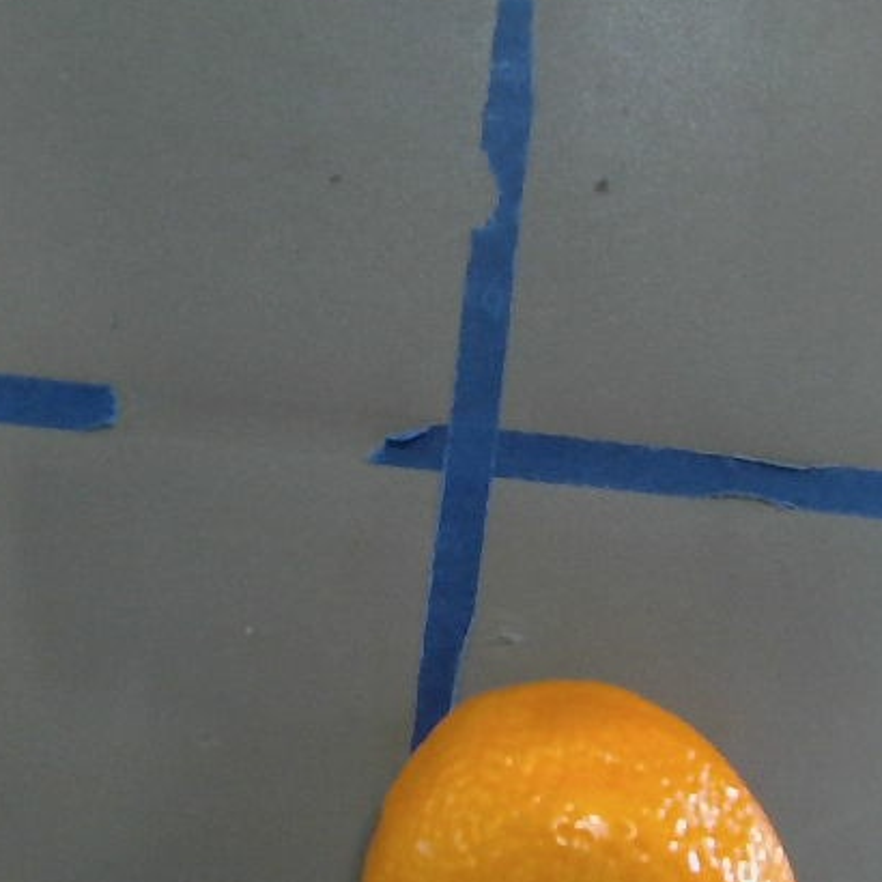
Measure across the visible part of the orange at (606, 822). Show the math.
True size ≈ 6.3 cm
Edge pixels: (379, 822), (769, 822)
Size in the image = 769 - 379 = 390 px
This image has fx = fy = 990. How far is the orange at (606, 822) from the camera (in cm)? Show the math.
Distance from the camera = focal length × true size / size in the image = 990 × 6.3 / 390 = 16.0 cm
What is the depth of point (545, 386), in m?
0.205
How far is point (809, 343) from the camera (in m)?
0.207
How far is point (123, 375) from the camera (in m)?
0.202
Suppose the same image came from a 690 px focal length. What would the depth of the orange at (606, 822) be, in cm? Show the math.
Distance from the camera = focal length × true size / size in the image = 690 × 6.3 / 390 = 11.1 cm
